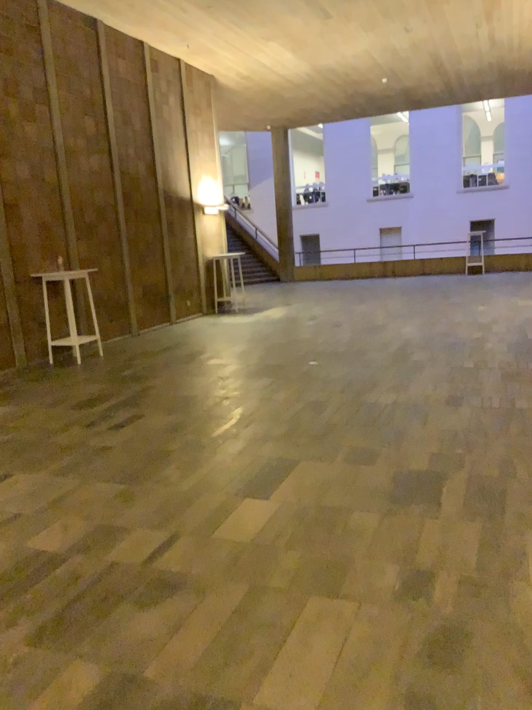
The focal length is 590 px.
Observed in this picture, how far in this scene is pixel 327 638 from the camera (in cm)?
211

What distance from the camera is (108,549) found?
9.31 feet

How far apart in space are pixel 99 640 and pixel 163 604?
282 millimetres

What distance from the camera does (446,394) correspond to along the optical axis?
489cm

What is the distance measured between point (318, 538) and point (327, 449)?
1.16 meters

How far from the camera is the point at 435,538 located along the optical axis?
273cm

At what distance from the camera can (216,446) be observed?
4.13 meters

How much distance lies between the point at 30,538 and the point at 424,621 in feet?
6.46

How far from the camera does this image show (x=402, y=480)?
338 centimetres

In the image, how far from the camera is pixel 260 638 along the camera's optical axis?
2133 millimetres

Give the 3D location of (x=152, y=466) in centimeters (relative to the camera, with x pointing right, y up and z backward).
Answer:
(-73, -77, -386)

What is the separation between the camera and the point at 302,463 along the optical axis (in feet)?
12.2

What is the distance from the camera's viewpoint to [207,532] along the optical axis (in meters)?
2.93

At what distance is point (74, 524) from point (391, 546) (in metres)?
1.63

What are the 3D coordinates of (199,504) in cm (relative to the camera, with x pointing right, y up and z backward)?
(-36, -86, -324)

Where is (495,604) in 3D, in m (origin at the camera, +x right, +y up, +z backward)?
(0.87, -0.97, -2.23)

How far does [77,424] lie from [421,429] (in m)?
2.74
